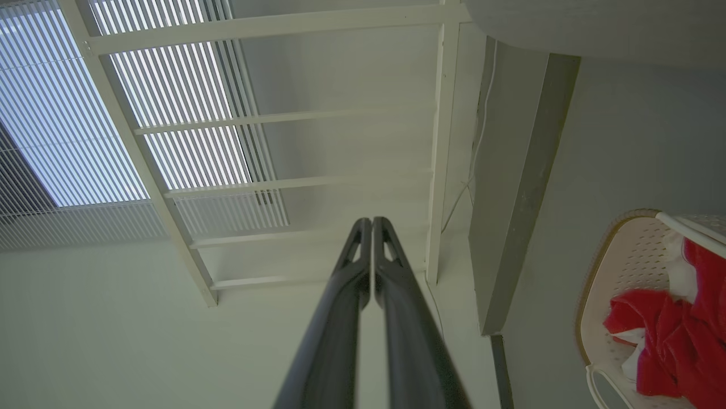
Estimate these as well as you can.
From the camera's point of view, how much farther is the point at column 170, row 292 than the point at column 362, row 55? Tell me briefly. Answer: Roughly 180 mm farther from the camera.
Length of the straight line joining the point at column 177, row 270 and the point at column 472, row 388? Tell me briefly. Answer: Somewhere around 1209 mm.
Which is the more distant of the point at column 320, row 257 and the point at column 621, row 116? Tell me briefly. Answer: My answer is the point at column 320, row 257.
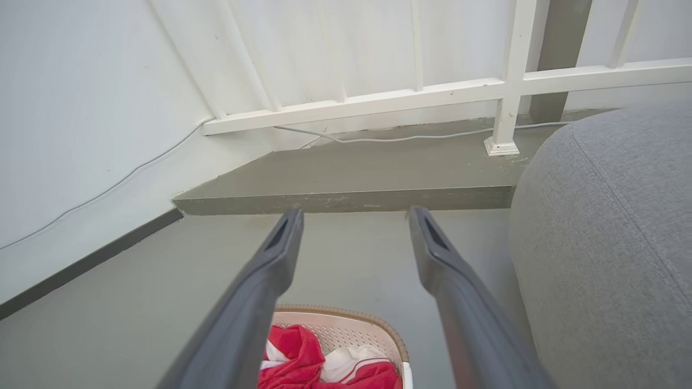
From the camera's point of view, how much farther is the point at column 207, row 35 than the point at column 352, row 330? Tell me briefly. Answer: Roughly 313 mm farther from the camera.
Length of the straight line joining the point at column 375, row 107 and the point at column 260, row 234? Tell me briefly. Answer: Somewhere around 477 mm.
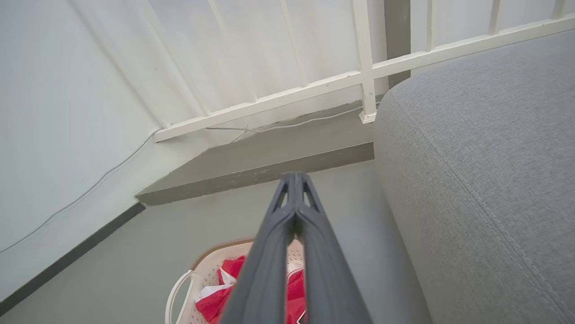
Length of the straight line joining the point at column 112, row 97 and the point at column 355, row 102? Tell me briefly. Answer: Somewhere around 966 mm.
